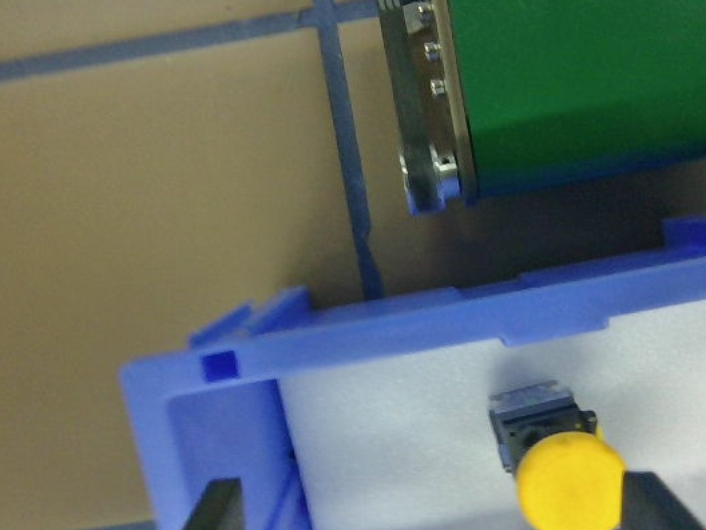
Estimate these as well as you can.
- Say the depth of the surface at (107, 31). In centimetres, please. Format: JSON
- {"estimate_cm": 30.9}
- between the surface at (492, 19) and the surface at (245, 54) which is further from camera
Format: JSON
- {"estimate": "surface at (245, 54)"}
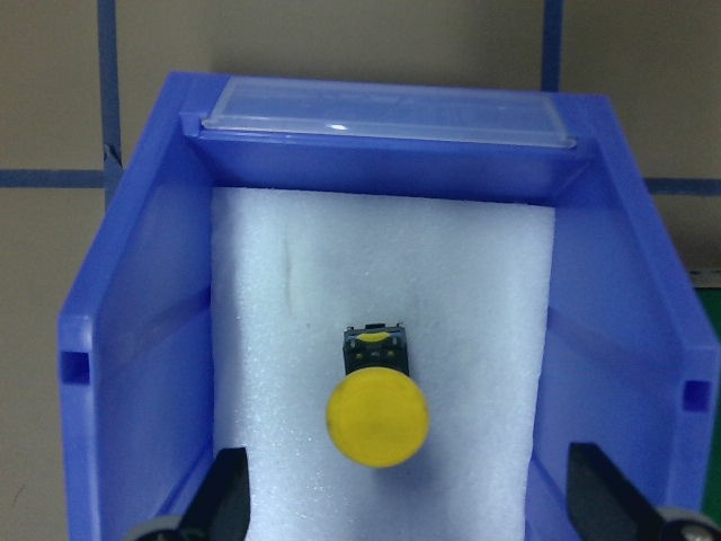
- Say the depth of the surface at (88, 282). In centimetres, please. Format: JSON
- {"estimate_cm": 16.6}
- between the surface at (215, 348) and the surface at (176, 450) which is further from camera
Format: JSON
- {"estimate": "surface at (215, 348)"}
